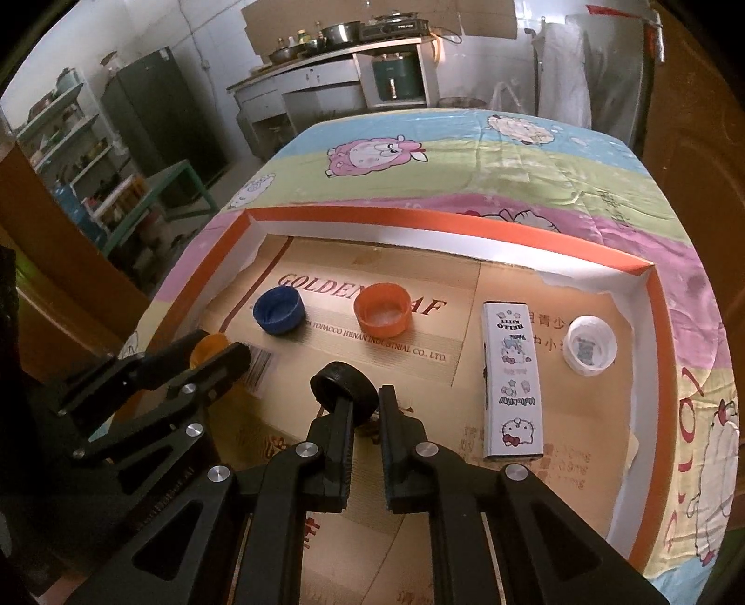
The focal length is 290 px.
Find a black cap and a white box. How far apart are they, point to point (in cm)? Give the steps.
Black cap: pixel (343, 386), depth: about 10.9 cm
White box: pixel (511, 379), depth: about 11.1 cm
Offset in the image plane: about 7.1 cm
Depth offset = 11.1 - 10.9 = 0.2 cm
Straight-line distance = sqrt(offset in the image plane^2 + depth offset^2) = sqrt(7.1^2 + 0.2^2) = 7.1 cm
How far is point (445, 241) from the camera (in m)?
0.167
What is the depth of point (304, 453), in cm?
7.5
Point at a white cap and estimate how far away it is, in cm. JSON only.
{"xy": [589, 345], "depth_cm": 11.2}
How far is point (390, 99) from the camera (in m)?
1.219
